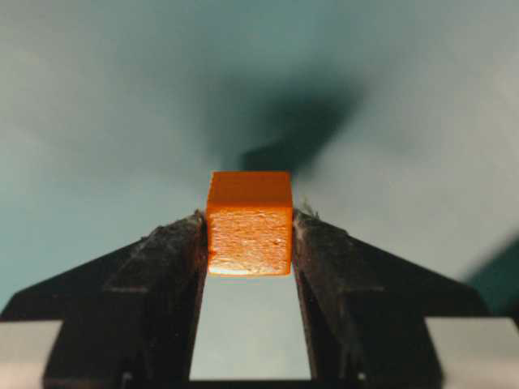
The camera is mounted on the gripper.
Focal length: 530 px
- Before the grasp: does the block fit within a 3.8 centimeters grip aperture?
A) Yes B) No
- A) Yes
